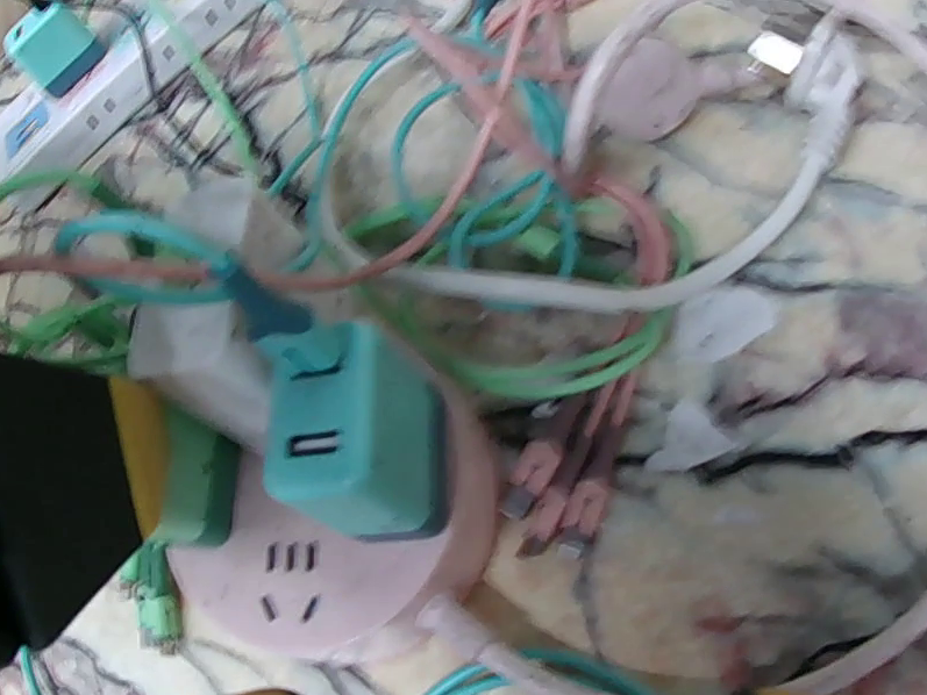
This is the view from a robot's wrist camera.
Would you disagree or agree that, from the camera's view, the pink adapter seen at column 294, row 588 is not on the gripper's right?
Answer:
Agree
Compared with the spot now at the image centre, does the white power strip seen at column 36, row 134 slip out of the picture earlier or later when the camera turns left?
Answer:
Later
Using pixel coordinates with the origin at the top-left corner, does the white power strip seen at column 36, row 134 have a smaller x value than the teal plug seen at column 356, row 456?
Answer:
Yes
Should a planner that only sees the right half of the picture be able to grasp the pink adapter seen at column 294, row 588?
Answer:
No
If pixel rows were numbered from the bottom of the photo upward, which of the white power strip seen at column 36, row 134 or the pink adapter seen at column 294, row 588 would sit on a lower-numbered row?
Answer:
The pink adapter
